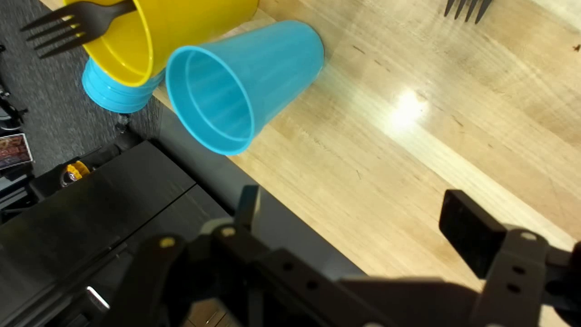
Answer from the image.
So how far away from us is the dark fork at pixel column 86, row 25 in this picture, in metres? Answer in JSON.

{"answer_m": 0.235}

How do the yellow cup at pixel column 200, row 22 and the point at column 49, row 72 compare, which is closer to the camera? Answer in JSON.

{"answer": "yellow cup at pixel column 200, row 22"}

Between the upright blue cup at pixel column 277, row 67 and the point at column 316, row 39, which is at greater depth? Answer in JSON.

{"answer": "point at column 316, row 39"}

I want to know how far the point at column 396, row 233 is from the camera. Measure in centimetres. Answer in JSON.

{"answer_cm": 34.9}

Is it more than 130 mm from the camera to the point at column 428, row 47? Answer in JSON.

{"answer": true}

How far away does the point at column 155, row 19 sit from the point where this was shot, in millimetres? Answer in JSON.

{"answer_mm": 202}

